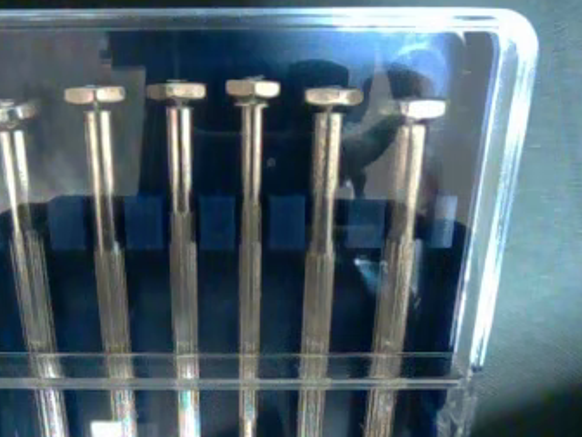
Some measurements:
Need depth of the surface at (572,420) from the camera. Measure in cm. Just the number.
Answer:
16.2
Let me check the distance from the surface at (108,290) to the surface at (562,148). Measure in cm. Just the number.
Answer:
12.9
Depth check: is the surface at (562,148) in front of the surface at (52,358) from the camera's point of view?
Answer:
nope
